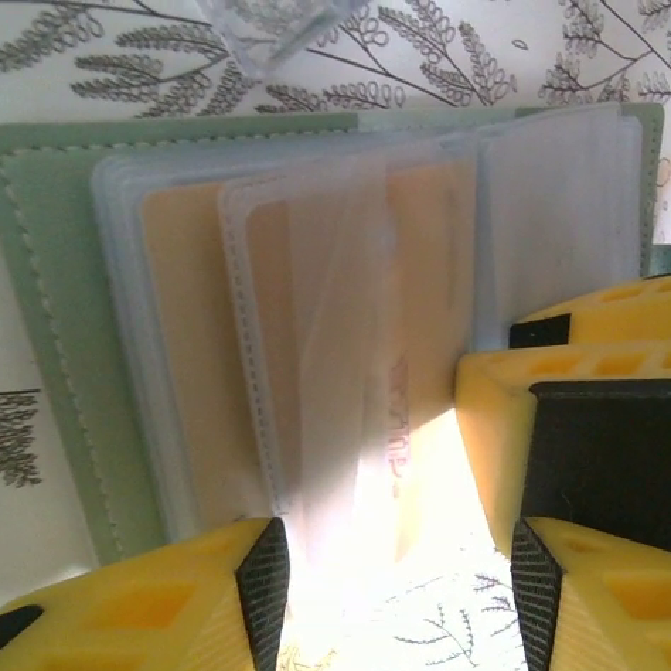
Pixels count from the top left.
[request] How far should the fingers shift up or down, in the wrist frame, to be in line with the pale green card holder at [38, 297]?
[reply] Up: 0.043 metres.
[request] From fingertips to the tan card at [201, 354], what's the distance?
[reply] About 0.045 metres.
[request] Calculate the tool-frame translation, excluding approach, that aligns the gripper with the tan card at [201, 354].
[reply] Left: 0.031 metres, up: 0.032 metres.
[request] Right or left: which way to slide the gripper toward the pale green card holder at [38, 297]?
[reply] Left.
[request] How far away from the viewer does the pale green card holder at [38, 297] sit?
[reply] About 0.079 metres.
